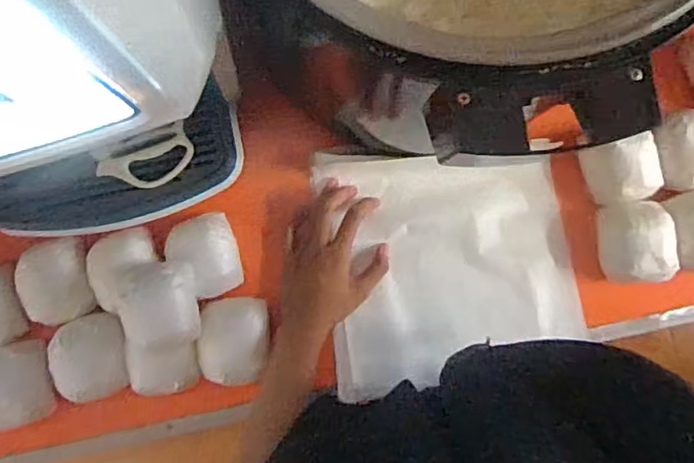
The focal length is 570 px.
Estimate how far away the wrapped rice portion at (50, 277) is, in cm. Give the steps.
Edge pixels: (43, 241), (62, 325)
True span ≈ 8.9 cm
Apparent span = √((62 - 43)² + (325 - 241)²) = 86 px
Depth = focal length × true span / apparent span = 570 × 8.9 / 86 = 59.0 cm
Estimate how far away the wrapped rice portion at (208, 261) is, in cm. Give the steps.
Edge pixels: (187, 219), (221, 296)
True span ≈ 8.9 cm
Apparent span = √((221 - 187)² + (296 - 219)²) = 84 px
Depth = focal length × true span / apparent span = 570 × 8.9 / 84 = 60.4 cm
